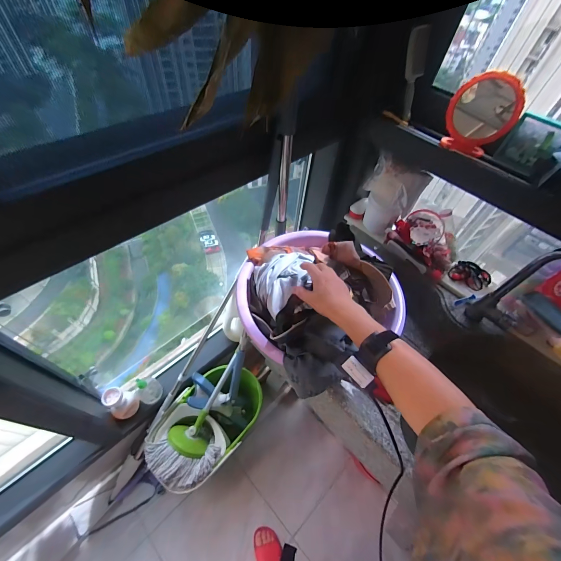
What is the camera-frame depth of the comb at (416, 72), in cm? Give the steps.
Edges: (420, 24), (406, 123)
Physical size across the view ≈ 26.2 cm
Size in the image = √((420 - 406)² + (123 - 24)²) = 100 px
Focal length ≈ 280 px
Distance from the camera = focal length × physical size / size in the image = 280 × 26.2 / 100 = 73.4 cm
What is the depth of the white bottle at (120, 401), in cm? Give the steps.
Edges: (101, 401), (140, 401)
Physical size across the view ≈ 14.0 cm
Size in the image = 140 - 101 = 39 px
Distance from the camera = focal length × physical size / size in the image = 280 × 14.0 / 39 = 100.5 cm
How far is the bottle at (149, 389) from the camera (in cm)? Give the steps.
Edges: (149, 376), (149, 405)
Physical size across the view ≈ 10.9 cm
Size in the image = 405 - 376 = 29 px
Distance from the camera = focal length × physical size / size in the image = 280 × 10.9 / 29 = 105.2 cm
